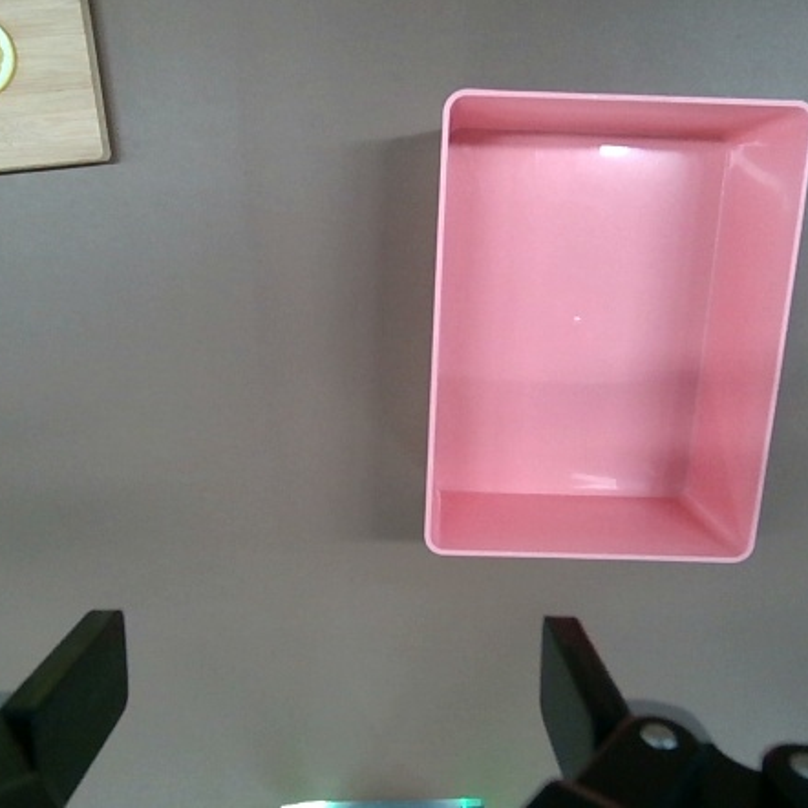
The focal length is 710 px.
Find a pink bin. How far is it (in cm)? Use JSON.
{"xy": [620, 231], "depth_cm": 56.4}
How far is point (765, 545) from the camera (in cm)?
61.8
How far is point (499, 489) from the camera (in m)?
0.610
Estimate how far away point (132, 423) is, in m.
0.599
